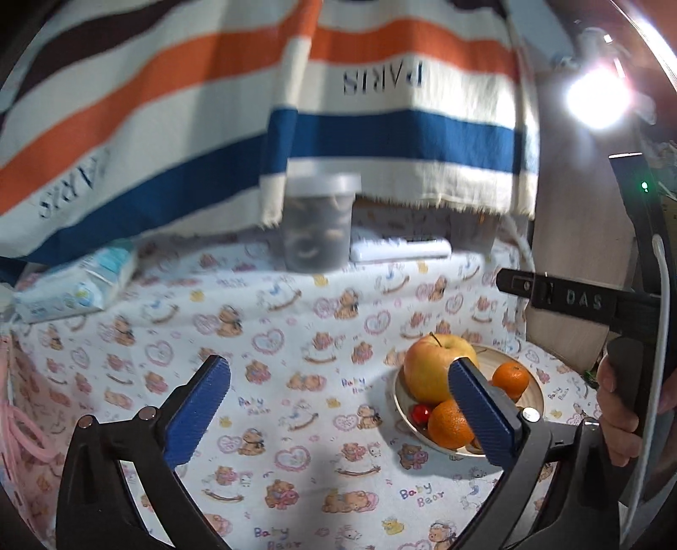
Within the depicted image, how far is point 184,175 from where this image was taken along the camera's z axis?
0.735ft

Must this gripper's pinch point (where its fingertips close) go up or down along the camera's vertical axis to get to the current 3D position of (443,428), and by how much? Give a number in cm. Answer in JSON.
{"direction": "down", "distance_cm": 9.3}

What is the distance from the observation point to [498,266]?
0.365m

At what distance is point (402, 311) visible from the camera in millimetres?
324

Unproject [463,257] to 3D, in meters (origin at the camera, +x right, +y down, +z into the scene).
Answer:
(0.182, -0.035, 0.342)

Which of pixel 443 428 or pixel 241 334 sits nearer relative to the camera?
pixel 443 428

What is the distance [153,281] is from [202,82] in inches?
9.64

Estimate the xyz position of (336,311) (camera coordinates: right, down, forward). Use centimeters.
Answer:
(-0.1, 3.3, 29.2)

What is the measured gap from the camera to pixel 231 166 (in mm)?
250

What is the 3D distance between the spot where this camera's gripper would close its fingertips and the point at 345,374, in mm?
207

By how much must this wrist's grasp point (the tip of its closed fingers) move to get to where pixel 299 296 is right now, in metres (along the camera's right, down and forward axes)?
(-0.039, -0.020, 0.141)

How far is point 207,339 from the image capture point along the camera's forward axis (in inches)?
9.86

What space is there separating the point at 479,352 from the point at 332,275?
9.60 inches

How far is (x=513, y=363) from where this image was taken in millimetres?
262

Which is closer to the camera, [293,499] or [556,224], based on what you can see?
[293,499]

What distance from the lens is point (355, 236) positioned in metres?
0.382

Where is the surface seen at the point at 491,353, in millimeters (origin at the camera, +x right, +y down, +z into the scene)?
(224, 103, 319)

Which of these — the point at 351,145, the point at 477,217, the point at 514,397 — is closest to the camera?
the point at 514,397

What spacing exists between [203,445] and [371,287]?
0.870 feet

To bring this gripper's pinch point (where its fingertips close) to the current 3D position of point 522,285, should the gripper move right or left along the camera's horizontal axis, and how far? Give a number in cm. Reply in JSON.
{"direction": "right", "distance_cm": 12.8}

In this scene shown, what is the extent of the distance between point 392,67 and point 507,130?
164 mm

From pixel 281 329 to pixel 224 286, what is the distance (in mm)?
77

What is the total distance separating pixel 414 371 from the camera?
0.833 feet

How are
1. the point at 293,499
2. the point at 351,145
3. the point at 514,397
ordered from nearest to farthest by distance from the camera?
the point at 293,499
the point at 514,397
the point at 351,145

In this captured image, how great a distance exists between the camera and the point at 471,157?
25.7cm

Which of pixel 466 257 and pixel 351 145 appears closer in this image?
pixel 351 145

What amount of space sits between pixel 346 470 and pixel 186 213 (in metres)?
0.315
